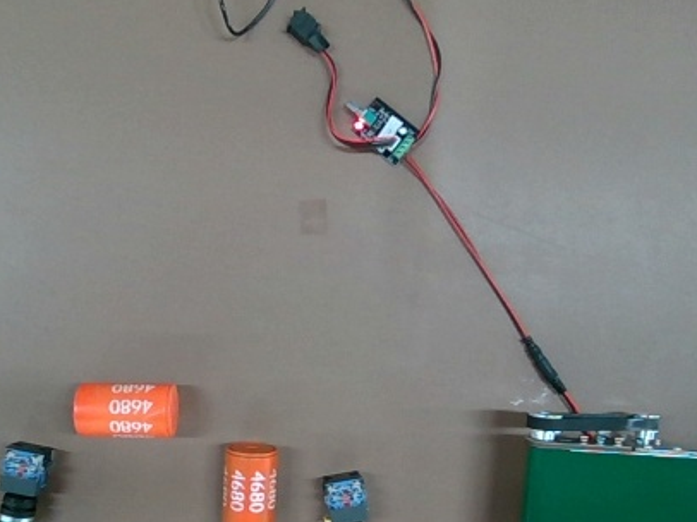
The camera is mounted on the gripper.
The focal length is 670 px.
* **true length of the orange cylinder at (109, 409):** 8.6 centimetres
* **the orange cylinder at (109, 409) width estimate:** 4.4 centimetres
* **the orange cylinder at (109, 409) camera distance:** 54.8 centimetres
